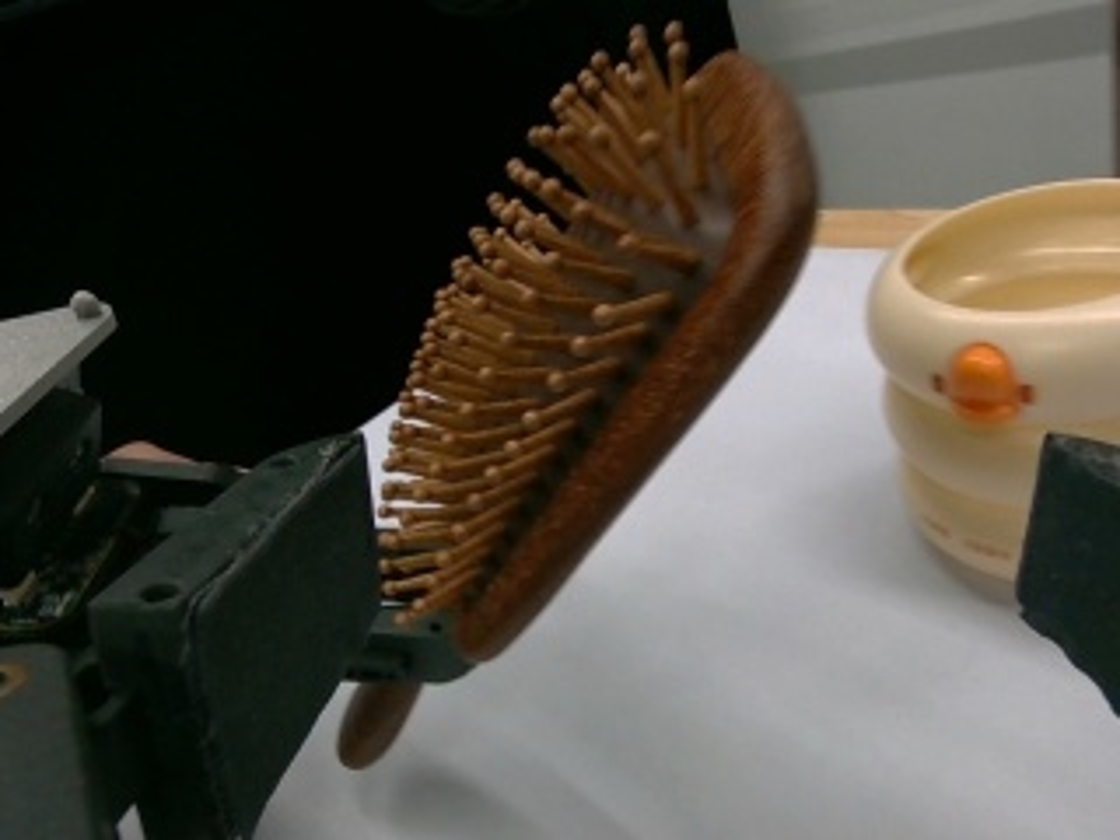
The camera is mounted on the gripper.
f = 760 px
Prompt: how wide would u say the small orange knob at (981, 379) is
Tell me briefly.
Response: roughly 0.02 meters

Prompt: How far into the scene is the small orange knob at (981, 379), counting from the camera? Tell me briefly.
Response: That's 0.19 meters.

